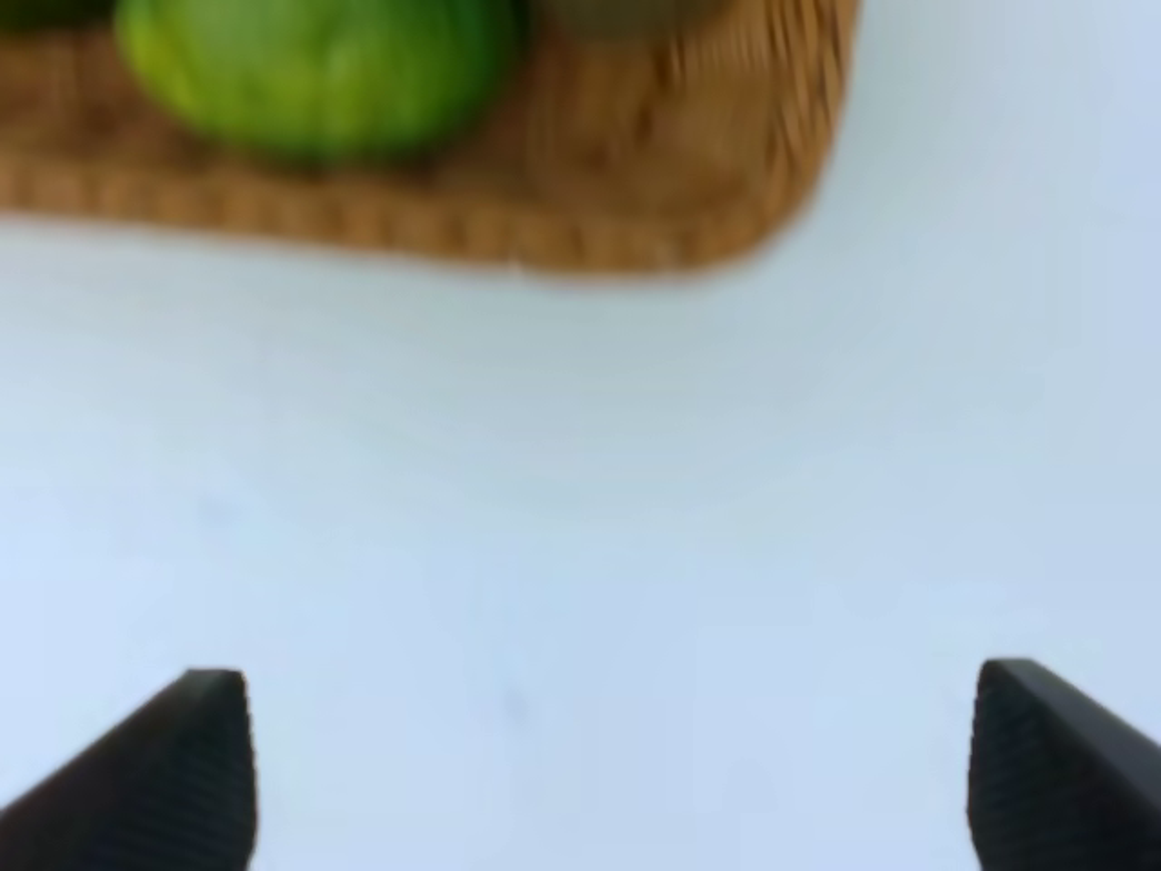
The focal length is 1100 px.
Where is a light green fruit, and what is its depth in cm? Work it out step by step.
Pixel: (320, 73)
Edges: (136, 80), (499, 80)
Size in pixels = 499 - 136 = 363 px
Real size ~ 8.4 cm
Depth = focal length * real size / size in pixels = 1100 * 8.4 / 363 = 25.5 cm
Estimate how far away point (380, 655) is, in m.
0.33
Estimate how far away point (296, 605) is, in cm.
32.4
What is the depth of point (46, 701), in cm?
32.1
